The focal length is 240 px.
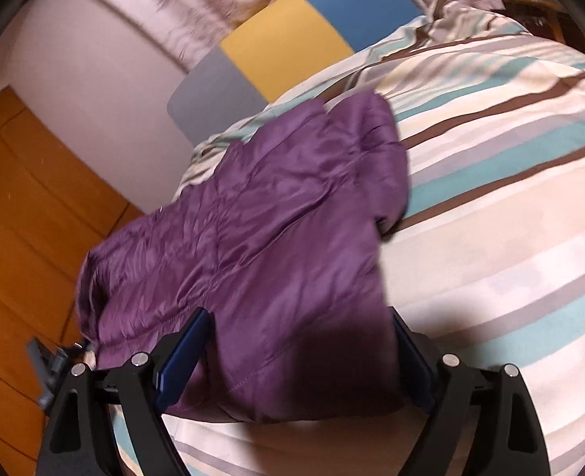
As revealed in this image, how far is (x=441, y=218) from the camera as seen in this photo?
0.122m

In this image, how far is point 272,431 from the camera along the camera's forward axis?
0.347 feet

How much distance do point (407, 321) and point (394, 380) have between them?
3.4 cm

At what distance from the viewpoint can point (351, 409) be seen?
0.081m

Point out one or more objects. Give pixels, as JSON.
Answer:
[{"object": "jacket", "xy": [261, 228]}, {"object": "wooden wardrobe", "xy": [26, 236]}]

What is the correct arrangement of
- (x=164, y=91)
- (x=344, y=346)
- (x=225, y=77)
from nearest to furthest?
(x=344, y=346)
(x=225, y=77)
(x=164, y=91)

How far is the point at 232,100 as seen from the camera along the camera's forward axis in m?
0.870

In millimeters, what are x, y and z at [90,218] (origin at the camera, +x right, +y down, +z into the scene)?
(-1423, -153, 1265)

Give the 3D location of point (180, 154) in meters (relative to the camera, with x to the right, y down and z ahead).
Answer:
(-0.732, -0.557, 1.404)

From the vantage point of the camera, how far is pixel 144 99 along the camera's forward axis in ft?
3.651

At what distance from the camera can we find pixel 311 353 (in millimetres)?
94

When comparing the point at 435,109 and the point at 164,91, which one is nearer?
the point at 435,109

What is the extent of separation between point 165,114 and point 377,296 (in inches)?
62.30

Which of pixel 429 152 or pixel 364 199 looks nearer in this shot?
pixel 364 199

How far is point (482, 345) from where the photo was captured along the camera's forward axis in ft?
0.236

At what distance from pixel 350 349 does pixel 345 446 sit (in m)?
0.053

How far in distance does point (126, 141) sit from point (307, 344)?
6.028 feet

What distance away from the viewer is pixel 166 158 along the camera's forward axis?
4.679 feet
